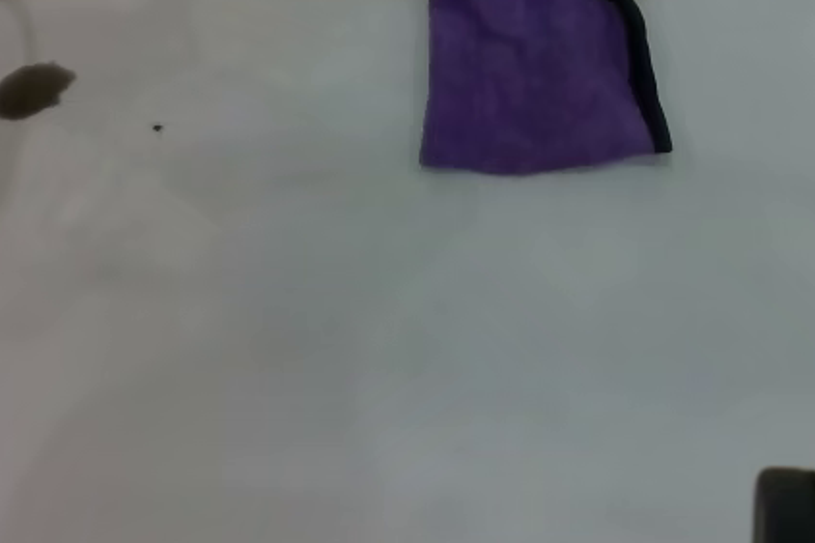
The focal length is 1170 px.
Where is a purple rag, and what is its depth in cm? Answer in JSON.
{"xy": [543, 84], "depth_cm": 56.5}
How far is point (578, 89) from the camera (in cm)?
56.0
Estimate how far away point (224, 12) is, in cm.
59.3
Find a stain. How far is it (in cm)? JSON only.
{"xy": [33, 87], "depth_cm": 56.9}
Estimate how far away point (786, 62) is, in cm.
58.4
